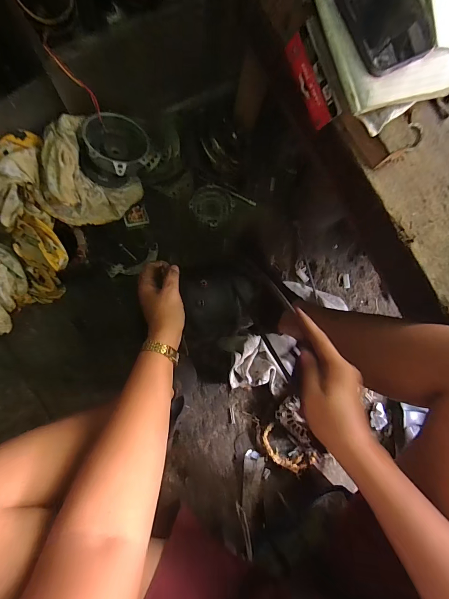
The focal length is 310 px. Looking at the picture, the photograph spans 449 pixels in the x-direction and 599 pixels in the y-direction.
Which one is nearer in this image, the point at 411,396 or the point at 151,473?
the point at 151,473

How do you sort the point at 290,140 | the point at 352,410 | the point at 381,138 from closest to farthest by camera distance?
1. the point at 352,410
2. the point at 381,138
3. the point at 290,140

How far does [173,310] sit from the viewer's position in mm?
434

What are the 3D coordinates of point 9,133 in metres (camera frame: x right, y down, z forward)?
(-0.329, -0.253, 0.481)

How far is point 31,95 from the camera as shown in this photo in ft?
1.638

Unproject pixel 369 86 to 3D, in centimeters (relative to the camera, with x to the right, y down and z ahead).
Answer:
(15.0, -22.1, 32.7)

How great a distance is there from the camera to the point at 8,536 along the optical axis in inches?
10.25

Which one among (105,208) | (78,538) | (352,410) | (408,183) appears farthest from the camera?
(105,208)

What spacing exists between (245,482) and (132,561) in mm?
440

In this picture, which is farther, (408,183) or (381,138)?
(408,183)

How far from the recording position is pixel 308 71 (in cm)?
36.5

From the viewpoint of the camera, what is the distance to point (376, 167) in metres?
0.379

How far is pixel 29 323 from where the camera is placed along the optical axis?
2.008ft

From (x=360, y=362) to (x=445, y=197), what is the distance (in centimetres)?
23.5

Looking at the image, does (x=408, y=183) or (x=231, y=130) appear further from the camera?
(x=231, y=130)

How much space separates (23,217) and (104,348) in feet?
0.958

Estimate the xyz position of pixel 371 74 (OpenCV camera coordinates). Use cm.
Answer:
(15.3, -23.5, 32.8)

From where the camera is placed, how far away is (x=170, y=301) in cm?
43.2

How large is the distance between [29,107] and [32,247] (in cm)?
22.1

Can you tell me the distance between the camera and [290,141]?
0.665 metres

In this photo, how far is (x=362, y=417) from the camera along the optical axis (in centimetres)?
31.7

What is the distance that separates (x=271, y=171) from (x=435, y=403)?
549 millimetres

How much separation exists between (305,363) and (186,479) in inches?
17.98
